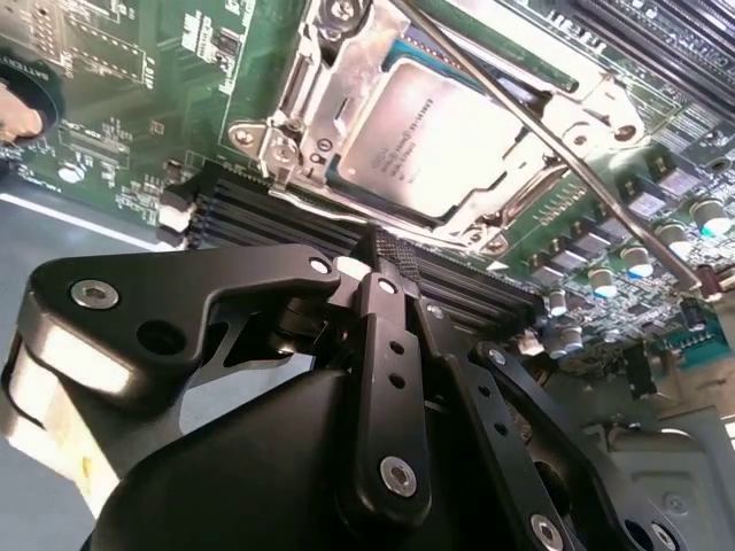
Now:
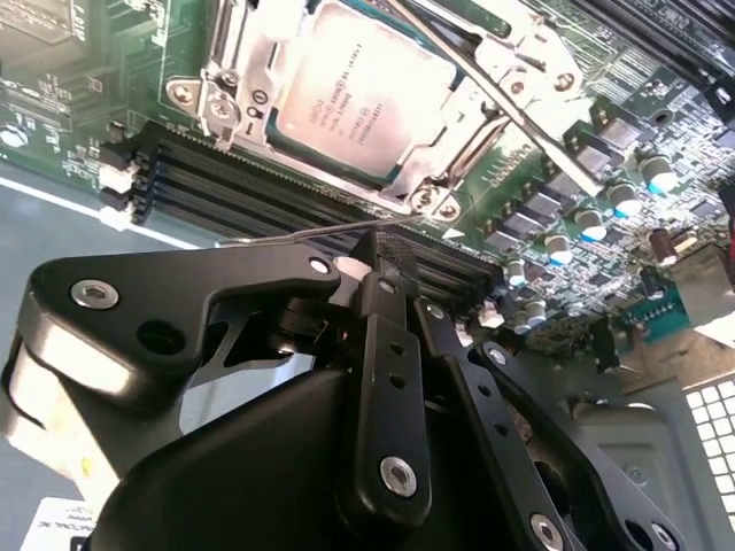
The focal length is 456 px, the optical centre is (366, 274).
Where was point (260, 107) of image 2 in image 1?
[323, 154]
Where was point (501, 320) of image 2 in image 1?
[541, 349]
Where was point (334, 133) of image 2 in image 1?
[395, 178]
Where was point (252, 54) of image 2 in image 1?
[321, 106]
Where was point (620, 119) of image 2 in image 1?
[680, 169]
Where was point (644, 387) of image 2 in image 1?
[680, 413]
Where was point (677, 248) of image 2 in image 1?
[721, 283]
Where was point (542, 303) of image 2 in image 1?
[578, 329]
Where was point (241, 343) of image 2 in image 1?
on the gripper
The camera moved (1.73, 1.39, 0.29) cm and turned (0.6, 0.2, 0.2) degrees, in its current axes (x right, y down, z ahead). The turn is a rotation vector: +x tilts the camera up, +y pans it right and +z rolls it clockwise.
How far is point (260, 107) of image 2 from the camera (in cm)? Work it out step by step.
In image 1: (323, 154)
Lens distortion: small
Corrected for the turn = (323, 154) rotated by (-0.6, -0.2, -0.2) degrees = (321, 159)
Parallax in x = 321 − 260 = 61 px
Pixels from centre = 321 − 366 = -45 px
Depth = (focal length × move right − pixels from centre × move ahead) ÷ parallax = (456 × 1.73 − (-45) × 0.29) ÷ 61 = (788.88 − (-13.05)) ÷ 61 = 801.93 ÷ 61 = 13.1 cm
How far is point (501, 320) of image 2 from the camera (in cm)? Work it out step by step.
In image 1: (541, 349)
Lens distortion: small
Corrected for the turn = (541, 349) rotated by (-0.6, -0.2, -0.2) degrees = (540, 353)
Parallax in x = 540 − 501 = 39 px
Pixels from centre = 540 − 366 = 174 px
Depth = (focal length × move right − pixels from centre × move ahead) ÷ parallax = (456 × 1.73 − 174 × 0.29) ÷ 39 = (788.88 − 50.46) ÷ 39 = 738.42 ÷ 39 = 18.9 cm
